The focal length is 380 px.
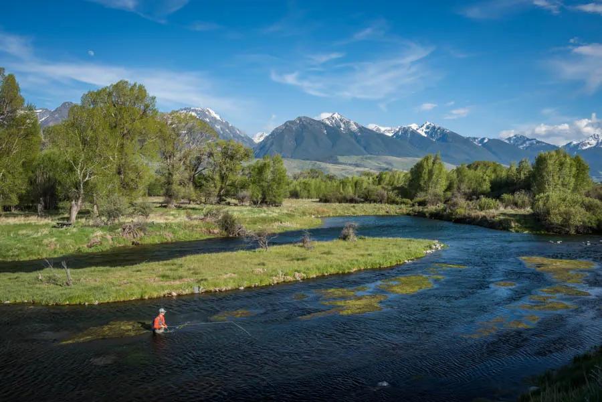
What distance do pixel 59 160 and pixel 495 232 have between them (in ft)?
278

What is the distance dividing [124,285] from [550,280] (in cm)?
4047

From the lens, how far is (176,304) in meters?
30.5

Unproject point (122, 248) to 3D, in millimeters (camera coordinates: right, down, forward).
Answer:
(-25786, 6918, 55344)

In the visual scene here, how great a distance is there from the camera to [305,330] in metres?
25.2

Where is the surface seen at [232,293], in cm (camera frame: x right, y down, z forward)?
(-606, 819, 3381)

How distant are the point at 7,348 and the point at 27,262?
2786 centimetres

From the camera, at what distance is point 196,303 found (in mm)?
30984

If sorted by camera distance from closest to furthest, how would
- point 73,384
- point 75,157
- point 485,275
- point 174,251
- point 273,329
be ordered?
point 73,384, point 273,329, point 485,275, point 174,251, point 75,157

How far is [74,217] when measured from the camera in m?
61.0

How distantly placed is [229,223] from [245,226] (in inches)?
277

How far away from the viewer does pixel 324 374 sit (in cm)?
1962

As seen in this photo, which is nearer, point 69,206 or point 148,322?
point 148,322

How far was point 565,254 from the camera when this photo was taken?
51469 mm

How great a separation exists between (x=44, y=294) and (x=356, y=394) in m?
27.0

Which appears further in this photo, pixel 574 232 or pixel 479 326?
pixel 574 232

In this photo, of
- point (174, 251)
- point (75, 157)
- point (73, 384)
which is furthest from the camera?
point (75, 157)

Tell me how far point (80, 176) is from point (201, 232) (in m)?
21.3

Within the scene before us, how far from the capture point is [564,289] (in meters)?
34.4

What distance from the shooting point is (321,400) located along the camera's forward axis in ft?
56.2

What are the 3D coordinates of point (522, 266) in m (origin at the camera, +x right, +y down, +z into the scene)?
(25.88, 7.63, 44.78)

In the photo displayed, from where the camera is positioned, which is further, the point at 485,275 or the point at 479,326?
the point at 485,275

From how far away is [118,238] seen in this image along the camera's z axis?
191 ft
